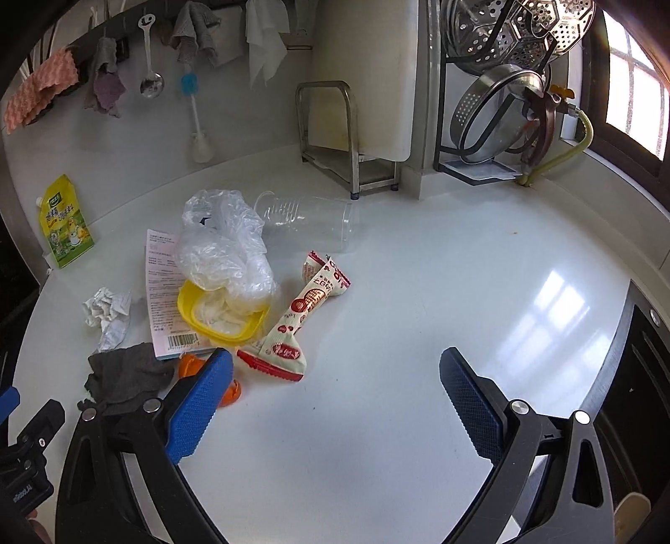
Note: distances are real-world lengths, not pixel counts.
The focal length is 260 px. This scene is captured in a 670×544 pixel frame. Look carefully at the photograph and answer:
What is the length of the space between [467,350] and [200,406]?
18.5 cm

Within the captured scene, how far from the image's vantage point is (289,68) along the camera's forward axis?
1.128ft

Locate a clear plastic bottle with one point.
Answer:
[310, 220]

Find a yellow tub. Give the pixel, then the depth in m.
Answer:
(222, 314), 0.195 m

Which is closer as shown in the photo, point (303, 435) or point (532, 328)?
point (303, 435)

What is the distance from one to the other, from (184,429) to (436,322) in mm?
192

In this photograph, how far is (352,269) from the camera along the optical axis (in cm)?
25.1

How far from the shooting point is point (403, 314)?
0.687ft

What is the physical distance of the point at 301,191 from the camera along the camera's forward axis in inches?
14.97

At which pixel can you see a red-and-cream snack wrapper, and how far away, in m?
[302,318], 0.184 m

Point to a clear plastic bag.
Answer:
[226, 247]

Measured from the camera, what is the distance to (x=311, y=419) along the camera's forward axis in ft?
0.503

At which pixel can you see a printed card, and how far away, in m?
(166, 293), 0.220 m

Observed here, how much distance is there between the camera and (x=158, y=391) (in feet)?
0.505

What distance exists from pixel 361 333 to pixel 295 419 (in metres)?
0.083

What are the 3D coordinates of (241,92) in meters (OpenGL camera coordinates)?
(-0.173, 0.353, -0.350)

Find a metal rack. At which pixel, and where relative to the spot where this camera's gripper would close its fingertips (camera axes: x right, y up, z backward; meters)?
(335,138), offset (-0.002, 0.255, -0.209)

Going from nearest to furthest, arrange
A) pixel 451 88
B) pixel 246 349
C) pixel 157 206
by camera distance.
pixel 246 349, pixel 451 88, pixel 157 206

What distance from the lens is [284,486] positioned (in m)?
0.121

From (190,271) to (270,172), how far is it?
0.362 m

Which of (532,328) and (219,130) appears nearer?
(532,328)

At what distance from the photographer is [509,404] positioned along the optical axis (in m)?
0.066

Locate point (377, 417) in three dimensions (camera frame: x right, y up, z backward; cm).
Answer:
(2.7, -8.6, -15.2)
